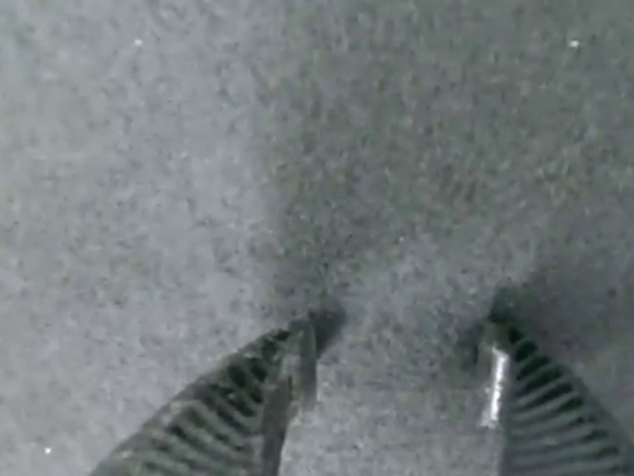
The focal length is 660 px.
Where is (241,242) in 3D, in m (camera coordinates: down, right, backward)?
(0.001, -0.014, -0.120)

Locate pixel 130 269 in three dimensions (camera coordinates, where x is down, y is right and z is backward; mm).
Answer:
(6, -34, -125)

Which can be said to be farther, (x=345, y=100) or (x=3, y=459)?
(x=3, y=459)

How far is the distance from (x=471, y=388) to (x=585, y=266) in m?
0.03

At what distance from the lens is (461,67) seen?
103 millimetres

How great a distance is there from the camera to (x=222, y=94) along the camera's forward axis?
11.1cm

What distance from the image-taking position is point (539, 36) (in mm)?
100

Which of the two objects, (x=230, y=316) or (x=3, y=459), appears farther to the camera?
(x=3, y=459)

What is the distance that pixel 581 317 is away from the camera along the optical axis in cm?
11.5

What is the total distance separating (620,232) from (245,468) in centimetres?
7.2

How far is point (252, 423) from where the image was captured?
96 mm

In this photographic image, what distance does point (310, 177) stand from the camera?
114 millimetres

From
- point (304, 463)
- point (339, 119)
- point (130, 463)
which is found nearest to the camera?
point (130, 463)

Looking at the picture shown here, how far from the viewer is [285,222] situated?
0.12 metres

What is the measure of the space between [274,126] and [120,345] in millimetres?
54

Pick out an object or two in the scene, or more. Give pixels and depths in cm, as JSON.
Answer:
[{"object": "cloth", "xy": [563, 87], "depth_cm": 10.2}]

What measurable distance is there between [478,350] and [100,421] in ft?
0.26

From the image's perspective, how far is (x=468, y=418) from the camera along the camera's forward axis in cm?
12.6
